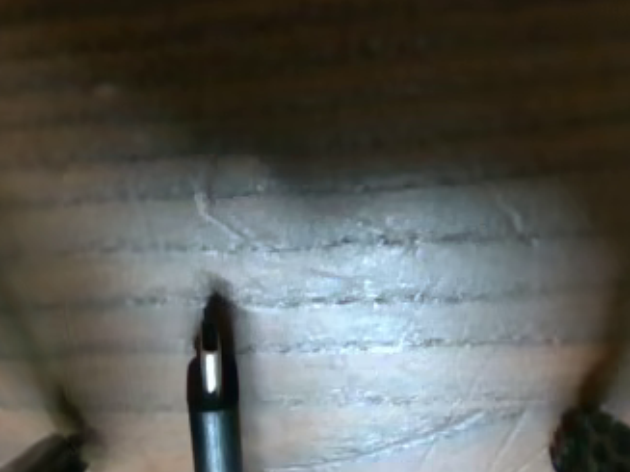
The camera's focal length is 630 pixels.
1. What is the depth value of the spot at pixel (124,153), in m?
About 0.066 m from the camera.
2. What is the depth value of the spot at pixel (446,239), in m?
About 0.073 m from the camera.
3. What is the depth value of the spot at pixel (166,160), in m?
About 0.066 m from the camera.
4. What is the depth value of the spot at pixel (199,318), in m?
About 0.080 m from the camera.
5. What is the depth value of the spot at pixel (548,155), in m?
About 0.066 m from the camera.
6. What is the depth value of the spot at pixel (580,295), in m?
About 0.078 m from the camera.
